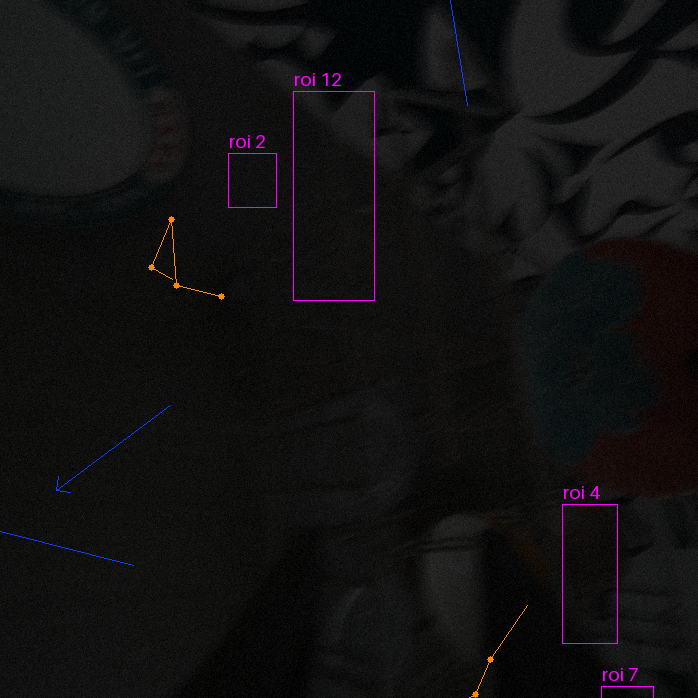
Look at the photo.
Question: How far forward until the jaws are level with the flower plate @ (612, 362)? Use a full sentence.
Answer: The gripper's remaining advance to be level with the flower plate @ (612, 362) is 26.2 centimetres.

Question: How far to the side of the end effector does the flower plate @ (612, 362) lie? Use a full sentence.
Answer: To line the gripper up with the flower plate @ (612, 362), it needs to move 20.9 centimetres right.

